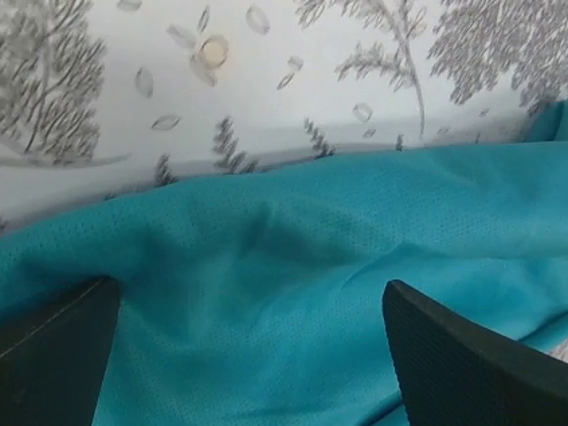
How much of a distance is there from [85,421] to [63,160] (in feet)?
0.203

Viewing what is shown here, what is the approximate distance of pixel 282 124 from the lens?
0.155 metres

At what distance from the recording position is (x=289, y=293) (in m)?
0.161

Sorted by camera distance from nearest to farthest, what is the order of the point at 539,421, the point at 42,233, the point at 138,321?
the point at 539,421 → the point at 42,233 → the point at 138,321

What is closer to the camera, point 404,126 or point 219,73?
point 219,73

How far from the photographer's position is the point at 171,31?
12.3 centimetres

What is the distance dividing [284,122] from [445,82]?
0.066 metres

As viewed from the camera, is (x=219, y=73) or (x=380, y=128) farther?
(x=380, y=128)

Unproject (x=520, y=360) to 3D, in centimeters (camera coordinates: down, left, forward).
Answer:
(2.4, -3.9, 8.8)

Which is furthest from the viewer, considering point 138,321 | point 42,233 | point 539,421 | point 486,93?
point 486,93

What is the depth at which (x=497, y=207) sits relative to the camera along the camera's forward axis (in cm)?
17.6

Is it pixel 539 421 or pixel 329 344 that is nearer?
pixel 539 421

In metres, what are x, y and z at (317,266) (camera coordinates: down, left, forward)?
(0.016, -0.010, 0.157)

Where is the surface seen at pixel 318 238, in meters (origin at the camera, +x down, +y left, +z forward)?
(0.007, -0.010, 0.151)

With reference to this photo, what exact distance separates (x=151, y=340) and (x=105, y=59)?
8.0 centimetres

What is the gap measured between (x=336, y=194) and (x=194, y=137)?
0.142 ft

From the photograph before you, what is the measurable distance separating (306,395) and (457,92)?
12.1 centimetres

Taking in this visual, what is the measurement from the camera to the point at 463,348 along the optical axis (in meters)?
0.093

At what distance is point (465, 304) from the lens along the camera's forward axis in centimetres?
22.1

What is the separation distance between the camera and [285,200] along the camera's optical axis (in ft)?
0.477

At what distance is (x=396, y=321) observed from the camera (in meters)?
0.134

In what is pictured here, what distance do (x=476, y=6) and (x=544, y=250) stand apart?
0.288 feet

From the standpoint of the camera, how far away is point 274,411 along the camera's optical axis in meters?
0.183
